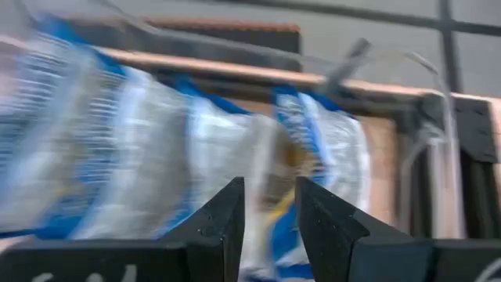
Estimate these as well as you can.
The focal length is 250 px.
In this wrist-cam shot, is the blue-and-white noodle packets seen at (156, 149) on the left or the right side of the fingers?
left

